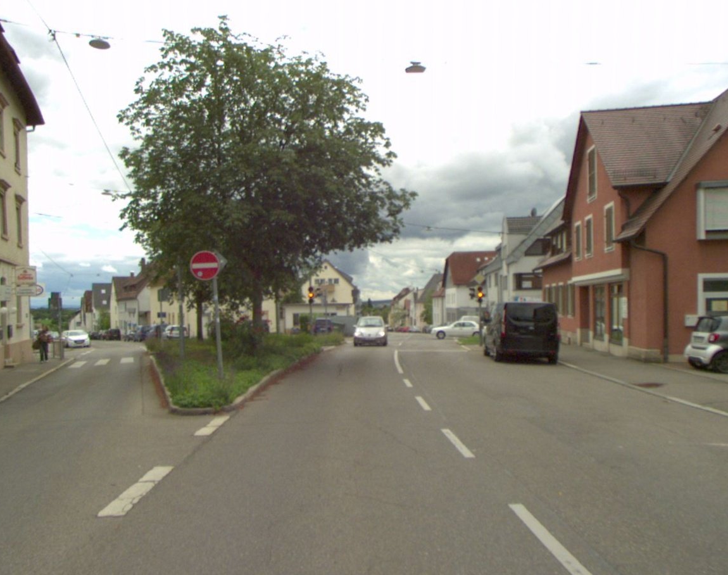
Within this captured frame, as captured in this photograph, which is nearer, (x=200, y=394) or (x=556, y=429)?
(x=556, y=429)

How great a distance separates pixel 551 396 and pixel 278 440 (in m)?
6.02

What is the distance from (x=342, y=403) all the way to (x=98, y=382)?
9323mm

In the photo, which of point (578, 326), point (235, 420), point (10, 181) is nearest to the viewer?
point (235, 420)

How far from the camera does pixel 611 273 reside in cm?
2154

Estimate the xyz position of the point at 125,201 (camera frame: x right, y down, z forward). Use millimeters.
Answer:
(-8289, -2922, 19459)

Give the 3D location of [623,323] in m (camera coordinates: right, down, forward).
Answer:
(9.19, 1.36, 21.34)

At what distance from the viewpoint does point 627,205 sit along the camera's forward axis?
19.9 metres

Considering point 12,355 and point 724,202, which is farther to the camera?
point 12,355

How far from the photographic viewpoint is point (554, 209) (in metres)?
47.8

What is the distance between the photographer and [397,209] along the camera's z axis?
62.2 feet

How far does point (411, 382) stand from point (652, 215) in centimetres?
1008

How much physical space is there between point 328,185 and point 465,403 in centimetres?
798

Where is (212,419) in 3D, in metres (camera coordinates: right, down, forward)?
(-2.44, 2.10, 8.88)

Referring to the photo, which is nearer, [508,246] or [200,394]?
[200,394]

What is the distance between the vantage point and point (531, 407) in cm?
1000

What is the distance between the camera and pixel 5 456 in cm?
716

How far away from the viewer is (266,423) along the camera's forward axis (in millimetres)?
8781

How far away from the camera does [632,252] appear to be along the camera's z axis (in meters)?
19.8

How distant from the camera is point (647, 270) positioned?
1834 cm

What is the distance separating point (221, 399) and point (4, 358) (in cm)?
1436

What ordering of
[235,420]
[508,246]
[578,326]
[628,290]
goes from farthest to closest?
[508,246], [578,326], [628,290], [235,420]

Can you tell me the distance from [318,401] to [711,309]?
44.8 feet
